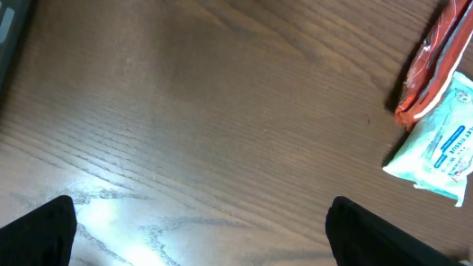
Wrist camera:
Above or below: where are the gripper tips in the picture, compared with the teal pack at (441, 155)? below
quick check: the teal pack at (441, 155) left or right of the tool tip right
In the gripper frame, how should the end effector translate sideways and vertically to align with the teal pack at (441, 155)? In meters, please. right 0.241 m; down 0.095 m
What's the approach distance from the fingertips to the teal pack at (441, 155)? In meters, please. 0.168 m
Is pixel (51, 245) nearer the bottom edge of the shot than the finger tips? yes
